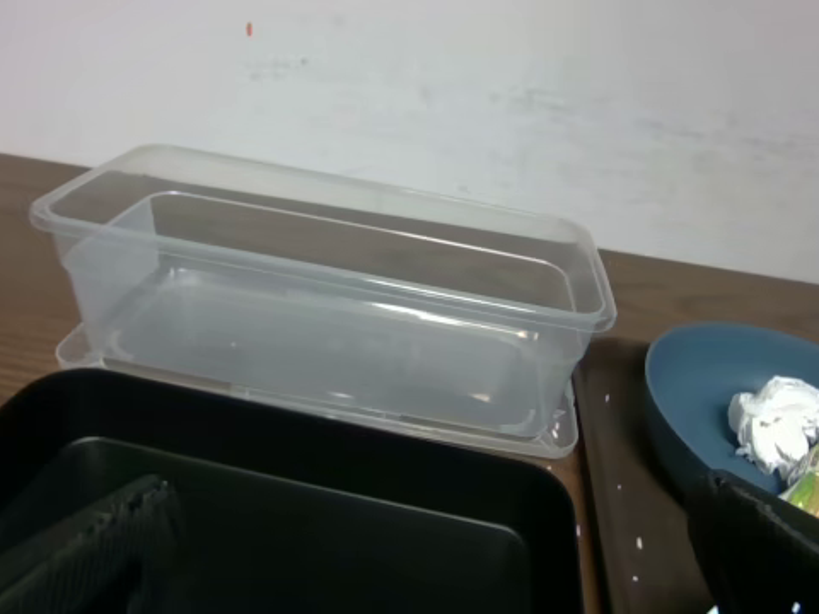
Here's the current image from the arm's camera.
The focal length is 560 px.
Prompt: If a plan requires the white tissue to be left of the gripper in the camera view, is that requirement met?
Response: no

Prompt: Suppose the image is cut down the middle and the two halves trade places. Would the part of the bowl seen at x=712, y=360 then sit in the right-hand half?
Response: no

Prompt: If the robot turned its wrist camera as little as possible so that the white tissue just slipped out of view, would it turn right or left?
Response: left

